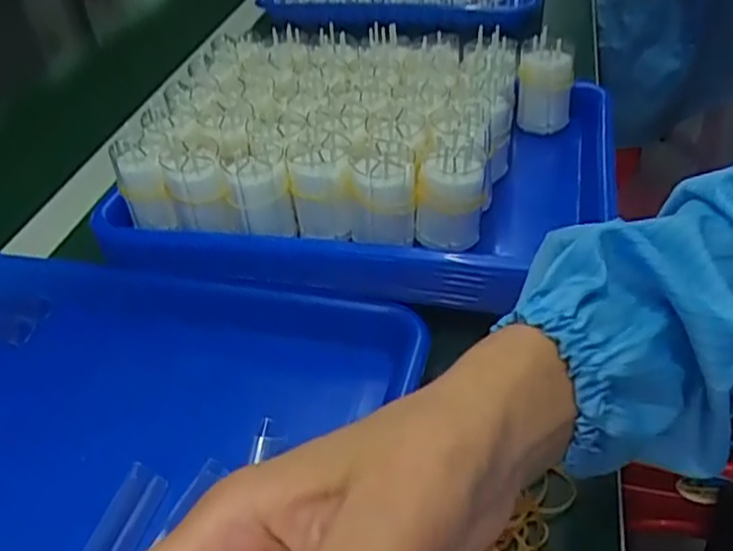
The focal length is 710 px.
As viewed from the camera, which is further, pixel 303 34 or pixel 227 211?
pixel 303 34

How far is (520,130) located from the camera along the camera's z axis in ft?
1.81

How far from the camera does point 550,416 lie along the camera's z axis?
0.738ft

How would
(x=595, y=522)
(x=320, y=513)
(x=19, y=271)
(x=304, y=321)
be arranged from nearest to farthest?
1. (x=320, y=513)
2. (x=595, y=522)
3. (x=304, y=321)
4. (x=19, y=271)

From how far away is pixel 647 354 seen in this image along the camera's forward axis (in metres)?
0.24

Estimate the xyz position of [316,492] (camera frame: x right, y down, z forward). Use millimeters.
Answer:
(-13, 56, 183)

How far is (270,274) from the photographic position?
1.407 feet

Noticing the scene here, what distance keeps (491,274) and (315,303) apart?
0.10 m

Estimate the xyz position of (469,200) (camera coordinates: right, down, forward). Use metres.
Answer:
(0.059, -0.043, 0.407)

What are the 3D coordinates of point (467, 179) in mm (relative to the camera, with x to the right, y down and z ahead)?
(56, -54, 397)

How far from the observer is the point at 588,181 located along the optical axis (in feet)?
2.01

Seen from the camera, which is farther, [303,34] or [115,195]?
[303,34]

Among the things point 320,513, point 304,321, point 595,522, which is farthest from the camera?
point 304,321

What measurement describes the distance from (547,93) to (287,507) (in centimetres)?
43.2

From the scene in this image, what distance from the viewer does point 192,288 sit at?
1.441 ft

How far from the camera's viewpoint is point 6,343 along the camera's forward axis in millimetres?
454

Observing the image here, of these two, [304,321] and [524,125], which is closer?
[304,321]

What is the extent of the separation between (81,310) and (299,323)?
14.3 cm

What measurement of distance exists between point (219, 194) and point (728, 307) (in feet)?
0.96

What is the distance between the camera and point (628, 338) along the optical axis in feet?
0.79

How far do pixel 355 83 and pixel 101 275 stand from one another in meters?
0.21

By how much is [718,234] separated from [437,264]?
0.16 m

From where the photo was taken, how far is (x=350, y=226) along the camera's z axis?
43.7cm
